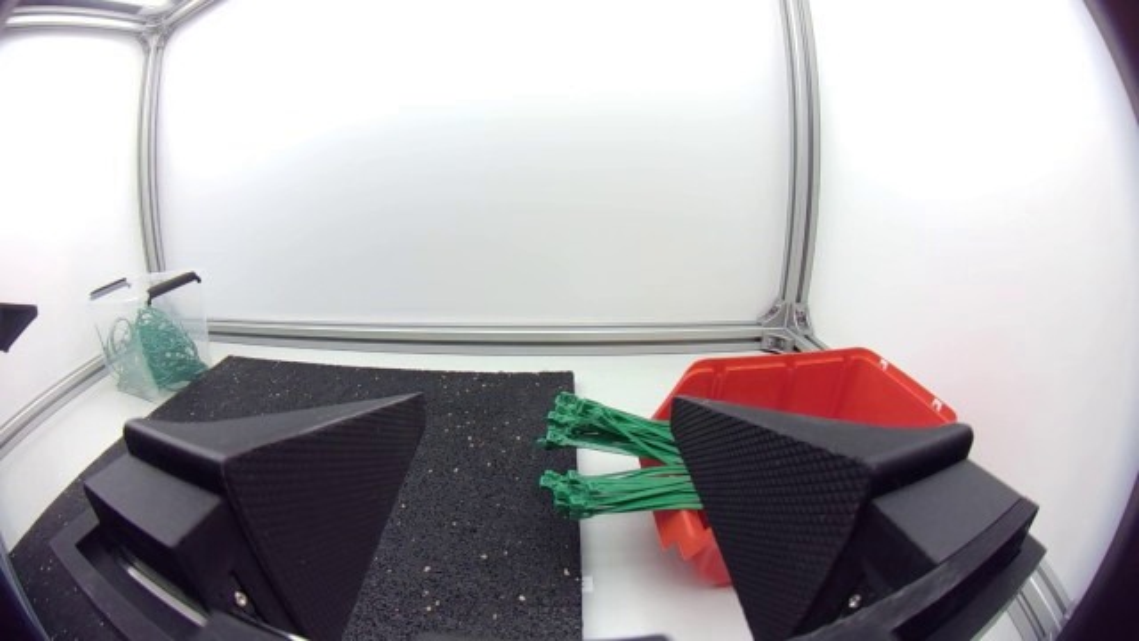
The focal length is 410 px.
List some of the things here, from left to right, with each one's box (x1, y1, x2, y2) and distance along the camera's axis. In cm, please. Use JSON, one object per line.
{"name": "black rubber mat", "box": [12, 358, 582, 639], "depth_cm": 26.0}
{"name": "green zip tie bundle", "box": [537, 392, 682, 465], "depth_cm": 29.5}
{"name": "green zip tie bundle", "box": [539, 465, 703, 520], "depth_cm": 23.8}
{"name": "red plastic bin", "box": [653, 347, 956, 586], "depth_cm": 29.3}

